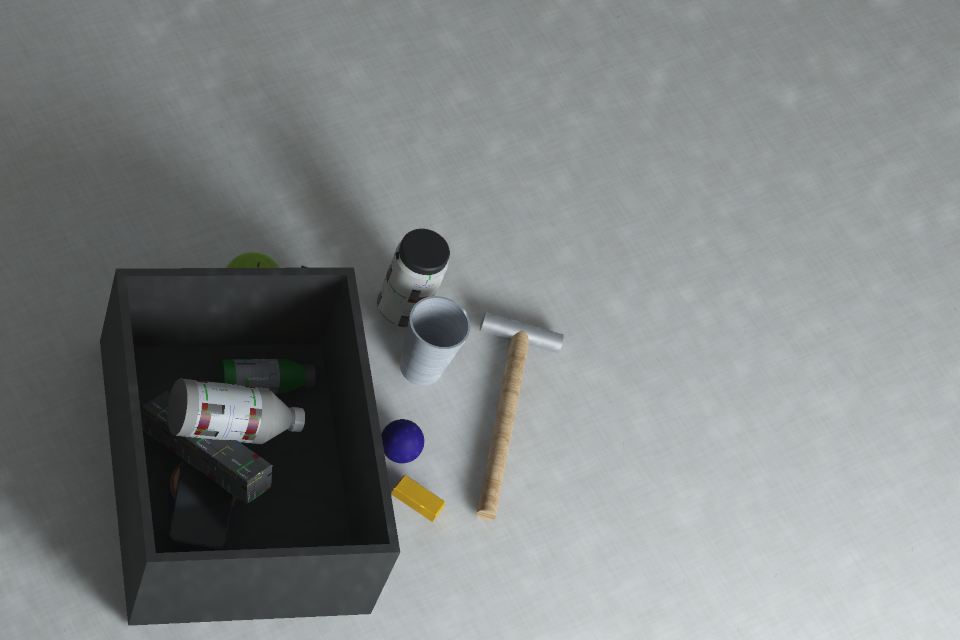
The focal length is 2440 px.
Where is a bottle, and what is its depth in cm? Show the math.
Location: (267, 374)
Endpoints: (218, 376), (315, 376)
Span in the image = 315 − 218 = 97 px
Actual span ≈ 12.6 cm
Depth = focal length × actual span / span in the image = 2440 × 12.6 / 97 = 316.9 cm
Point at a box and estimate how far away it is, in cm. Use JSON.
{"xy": [211, 454], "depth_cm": 296.4}
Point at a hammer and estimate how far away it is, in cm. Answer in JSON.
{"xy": [508, 399], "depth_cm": 320.3}
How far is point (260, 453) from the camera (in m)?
3.095
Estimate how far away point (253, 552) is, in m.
2.829
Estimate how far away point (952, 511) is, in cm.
331.3
